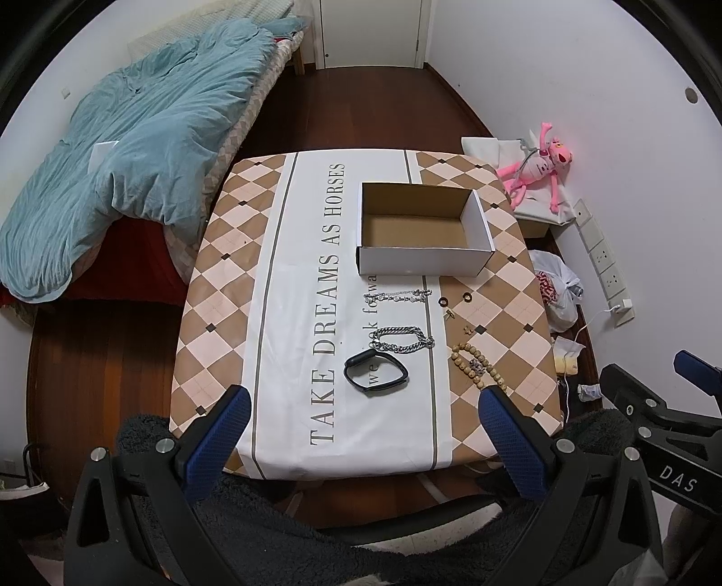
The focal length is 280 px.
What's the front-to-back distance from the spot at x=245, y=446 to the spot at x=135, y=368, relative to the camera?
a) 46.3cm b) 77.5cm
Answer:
a)
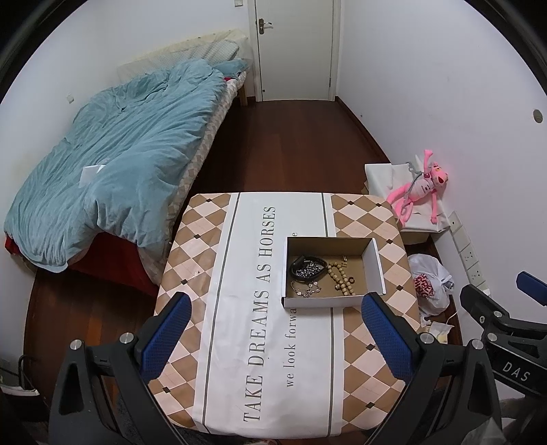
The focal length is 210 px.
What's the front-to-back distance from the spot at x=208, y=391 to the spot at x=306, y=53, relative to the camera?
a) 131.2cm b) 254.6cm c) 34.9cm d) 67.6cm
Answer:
a)
